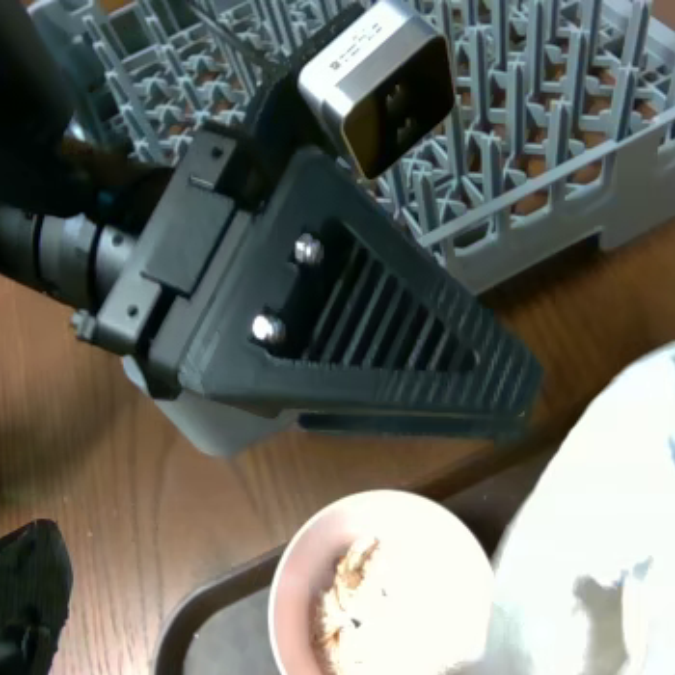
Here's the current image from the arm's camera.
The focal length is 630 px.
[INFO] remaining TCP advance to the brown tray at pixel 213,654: 7.3 inches
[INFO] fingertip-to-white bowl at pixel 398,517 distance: 10.5 inches
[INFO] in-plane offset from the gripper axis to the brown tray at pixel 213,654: 3.6 inches left and 9.8 inches down
